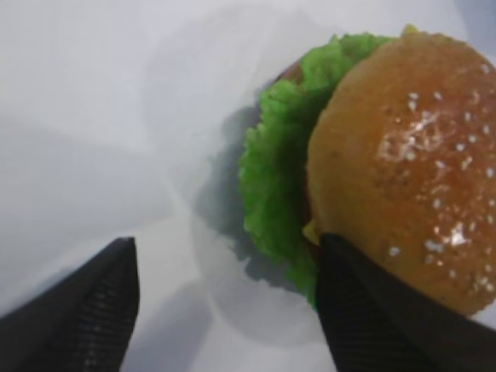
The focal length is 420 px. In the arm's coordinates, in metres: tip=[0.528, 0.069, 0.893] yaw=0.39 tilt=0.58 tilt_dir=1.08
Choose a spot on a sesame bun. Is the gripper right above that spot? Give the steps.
Sesame bun: pixel (402, 165)
Going straight down, the gripper lands at: (181, 259)
Gap right in the picture ≈ 0.034 m
Gap up in the picture ≈ 0.033 m
Picture right, in the arm's axes = (cos(yaw), sin(yaw)) = (cos(0.39), sin(0.39)) = (0.925, 0.380)
Picture up, in the arm's axes = (-sin(yaw), cos(yaw)) = (-0.380, 0.925)
Move = gap right * picture right + gap up * picture up = 0.034 * (0.925, 0.380) + 0.033 * (-0.380, 0.925) = (0.019, 0.043) m
Goal = tip + move = (0.528, 0.069) + (0.019, 0.043) = (0.547, 0.112) m
Distance to move = sqrt(0.019^2 + 0.043^2) = 0.047 m
Lined up (within 0.02 m)? 0.047 >= 0.02, so no
